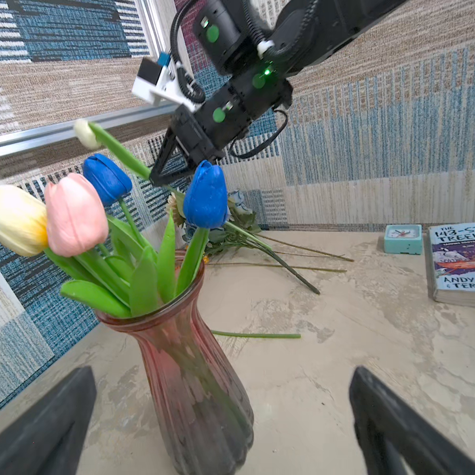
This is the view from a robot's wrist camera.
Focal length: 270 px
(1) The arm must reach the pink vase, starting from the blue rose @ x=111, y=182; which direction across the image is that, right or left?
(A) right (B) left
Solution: A
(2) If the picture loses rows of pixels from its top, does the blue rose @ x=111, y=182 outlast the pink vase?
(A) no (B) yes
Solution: A
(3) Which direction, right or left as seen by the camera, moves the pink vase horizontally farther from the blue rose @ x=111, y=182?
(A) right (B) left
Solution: A
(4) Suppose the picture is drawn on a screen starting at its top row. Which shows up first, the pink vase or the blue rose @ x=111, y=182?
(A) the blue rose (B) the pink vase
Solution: A
